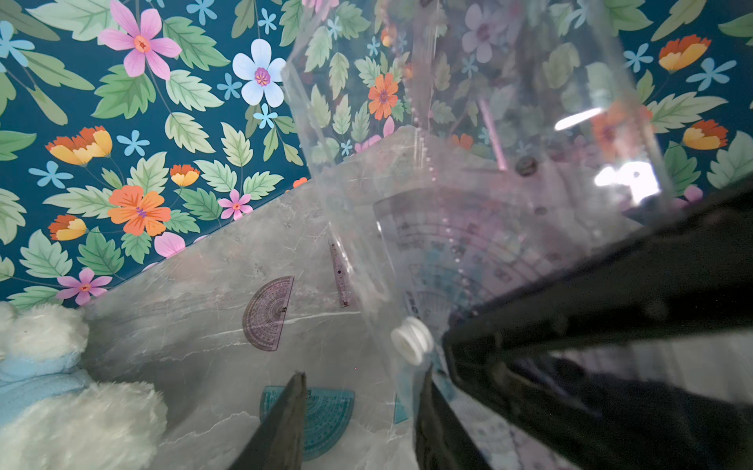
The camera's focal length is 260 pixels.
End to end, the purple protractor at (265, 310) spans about 9 centimeters.
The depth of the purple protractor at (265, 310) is 35 centimeters.
